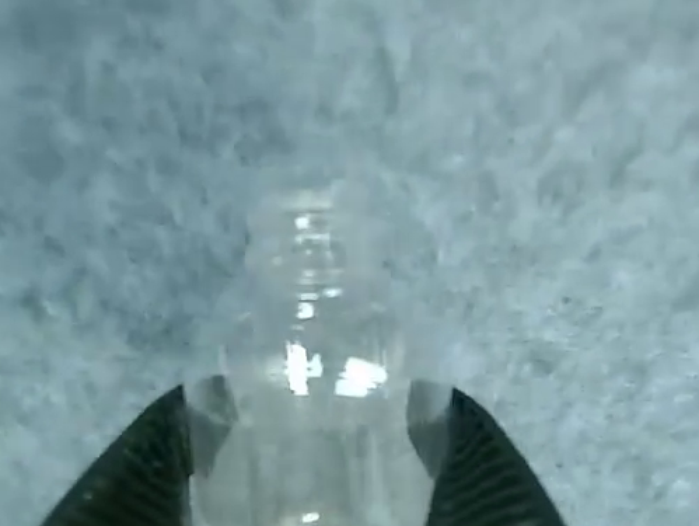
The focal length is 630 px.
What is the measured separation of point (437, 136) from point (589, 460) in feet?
0.270

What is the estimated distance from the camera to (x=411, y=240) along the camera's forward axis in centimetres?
12.5

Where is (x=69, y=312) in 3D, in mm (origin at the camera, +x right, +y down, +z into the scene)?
(-57, 10, 128)

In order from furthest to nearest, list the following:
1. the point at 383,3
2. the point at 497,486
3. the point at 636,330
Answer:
the point at 636,330
the point at 383,3
the point at 497,486

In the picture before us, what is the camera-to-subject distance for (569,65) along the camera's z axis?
0.116 meters

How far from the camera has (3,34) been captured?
0.363 feet

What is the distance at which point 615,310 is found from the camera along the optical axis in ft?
0.433

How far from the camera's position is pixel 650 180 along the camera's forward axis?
0.406ft

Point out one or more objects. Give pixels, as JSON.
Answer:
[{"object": "uncapped clear bottle", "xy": [307, 278]}]

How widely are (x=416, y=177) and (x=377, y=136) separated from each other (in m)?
0.011

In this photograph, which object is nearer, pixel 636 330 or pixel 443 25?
pixel 443 25

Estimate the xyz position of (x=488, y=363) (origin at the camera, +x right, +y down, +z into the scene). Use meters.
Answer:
(0.030, 0.022, 0.135)

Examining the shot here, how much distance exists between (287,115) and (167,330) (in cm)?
5.0

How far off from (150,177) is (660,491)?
133 millimetres

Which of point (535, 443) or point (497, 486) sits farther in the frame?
point (535, 443)

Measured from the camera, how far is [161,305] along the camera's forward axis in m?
0.128

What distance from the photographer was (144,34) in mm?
112

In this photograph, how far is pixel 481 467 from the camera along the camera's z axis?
96mm
